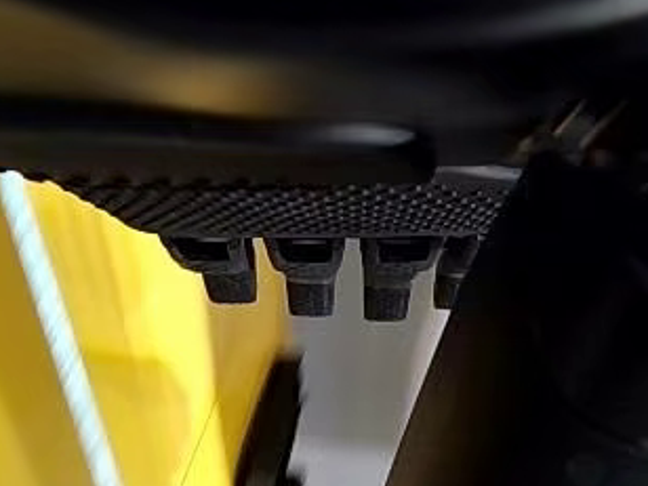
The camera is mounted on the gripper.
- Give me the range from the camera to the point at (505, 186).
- 0.073 m.
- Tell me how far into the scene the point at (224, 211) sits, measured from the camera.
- 0.091 m.
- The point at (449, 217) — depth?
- 0.087 m.
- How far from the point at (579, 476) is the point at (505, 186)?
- 0.036 m.
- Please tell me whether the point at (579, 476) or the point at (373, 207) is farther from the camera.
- The point at (373, 207).
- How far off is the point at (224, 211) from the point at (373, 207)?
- 0.021 m.
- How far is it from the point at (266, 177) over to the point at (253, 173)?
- 0.003 m.
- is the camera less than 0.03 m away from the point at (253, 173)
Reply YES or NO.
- NO.
